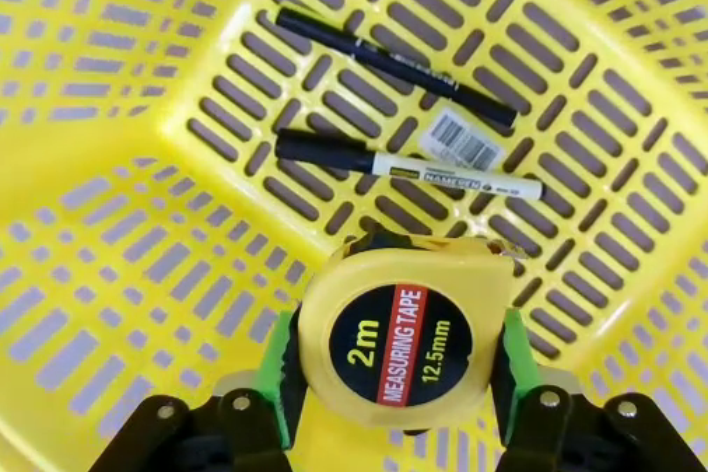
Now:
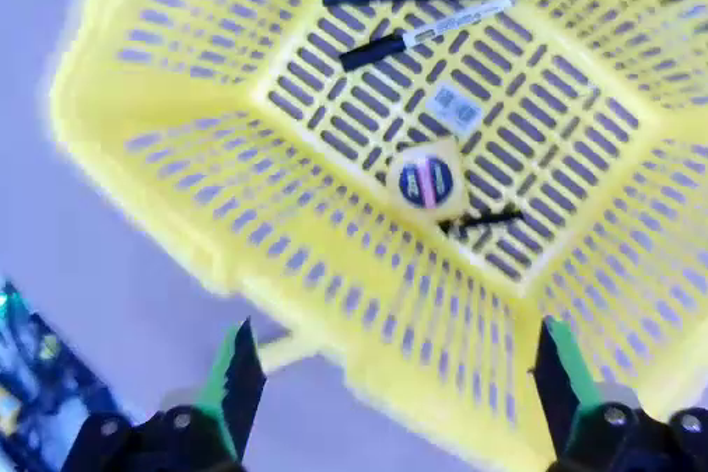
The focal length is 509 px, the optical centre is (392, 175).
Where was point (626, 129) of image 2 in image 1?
[694, 175]
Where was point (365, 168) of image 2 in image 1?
[330, 233]
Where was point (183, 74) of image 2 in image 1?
[40, 123]
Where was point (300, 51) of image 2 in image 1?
[230, 60]
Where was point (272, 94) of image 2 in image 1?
[192, 123]
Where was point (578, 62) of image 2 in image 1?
[639, 81]
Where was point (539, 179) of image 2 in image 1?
[578, 247]
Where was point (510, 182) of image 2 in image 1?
[537, 252]
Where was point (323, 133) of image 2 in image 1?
[268, 181]
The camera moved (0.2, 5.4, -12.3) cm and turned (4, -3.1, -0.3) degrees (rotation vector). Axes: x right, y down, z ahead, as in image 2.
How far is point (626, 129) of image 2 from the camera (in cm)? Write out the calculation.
Match in image 1: (694, 175)
Lens distortion: too large to triangulate
Depth: about 36.7 cm
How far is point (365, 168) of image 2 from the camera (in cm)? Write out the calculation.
Match in image 1: (330, 233)
Lens distortion: small
With the camera's turn undone = (330, 233) rotated by (-4, 3.1, 0.3) degrees = (357, 269)
Disparity in y = 269 - 168 = 101 px
Pixels from centre = 269 - 175 = 94 px
Depth = (focal length * move down - pixels from centre * move ahead) / disparity = (509 * 5.4 - 94 * (-12.3)) / 101 = (2748.6 - (-1156.2)) / 101 = 3904.8 / 101 = 38.7 cm
